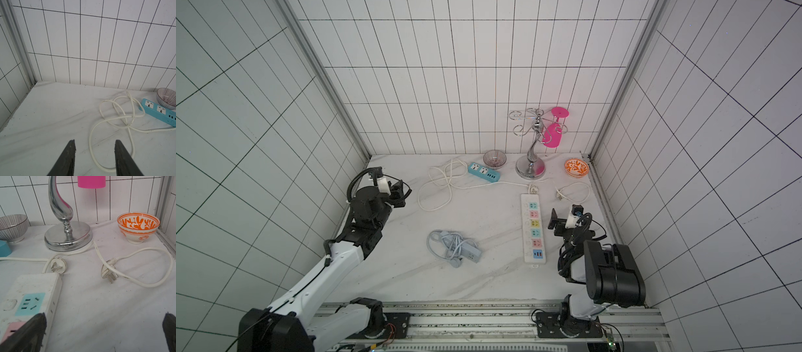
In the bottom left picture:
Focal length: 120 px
The gripper's remaining advance to be level with the long white strip at (34, 286) is 0.102 metres.
To be level with the chrome rack at (60, 205), the gripper must still advance 0.273 metres.
Depth-wise, along the approach, the orange-patterned bowl at (138, 222) lies in front of the fingers by 0.307 metres.
